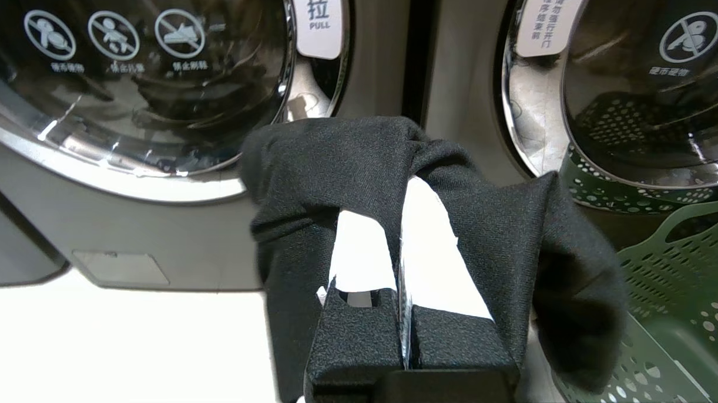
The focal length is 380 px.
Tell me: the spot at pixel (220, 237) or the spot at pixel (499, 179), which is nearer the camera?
spot at pixel (499, 179)

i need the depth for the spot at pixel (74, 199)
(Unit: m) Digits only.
0.614

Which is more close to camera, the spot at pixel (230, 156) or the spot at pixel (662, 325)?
spot at pixel (230, 156)

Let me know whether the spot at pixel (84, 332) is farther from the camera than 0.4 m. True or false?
True

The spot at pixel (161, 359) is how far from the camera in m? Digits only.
0.738

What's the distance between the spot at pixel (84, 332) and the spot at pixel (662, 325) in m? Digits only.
1.159

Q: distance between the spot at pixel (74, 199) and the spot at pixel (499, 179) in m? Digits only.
0.666

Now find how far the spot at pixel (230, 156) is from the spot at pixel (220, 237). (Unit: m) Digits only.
0.199

